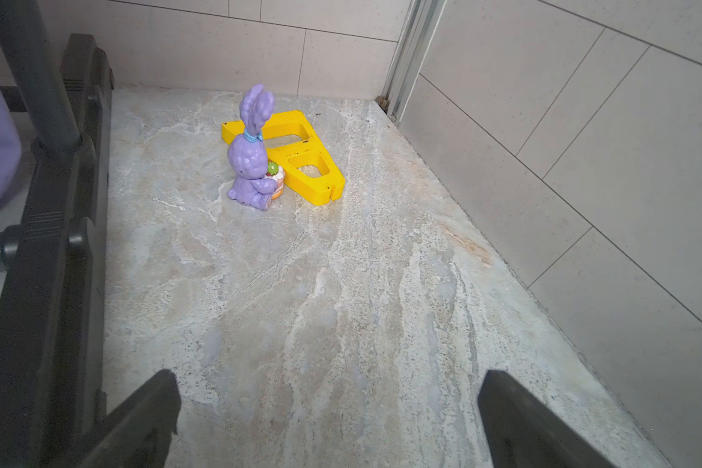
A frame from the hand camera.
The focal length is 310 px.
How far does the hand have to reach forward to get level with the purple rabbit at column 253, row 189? 0.173 m along the approach axis.
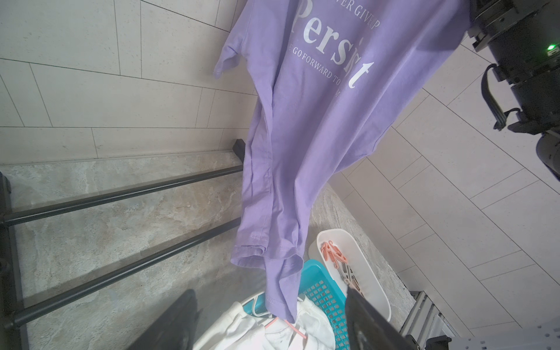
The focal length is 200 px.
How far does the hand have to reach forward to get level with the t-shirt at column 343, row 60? 0.275 m along the approach axis.
